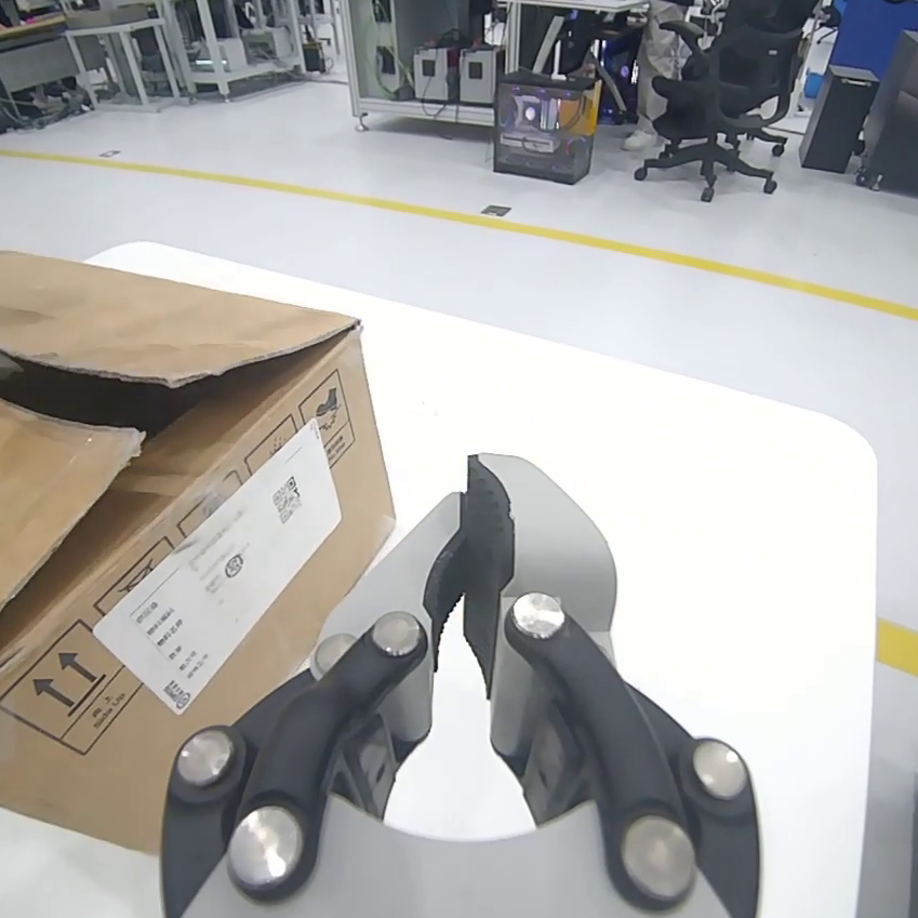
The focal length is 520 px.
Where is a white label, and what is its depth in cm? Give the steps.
Pixel: (194, 610)
Edges: (134, 673), (330, 472)
Size in the image = √((330 - 134)² + (673 - 472)²) = 281 px
Actual size ≈ 12.3 cm
Depth = focal length × actual size / size in the image = 520 × 12.3 / 281 = 22.8 cm
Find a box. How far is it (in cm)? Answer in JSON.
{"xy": [54, 577], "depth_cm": 16.7}
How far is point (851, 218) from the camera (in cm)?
240.3
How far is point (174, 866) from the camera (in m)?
0.06
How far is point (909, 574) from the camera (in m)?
1.10
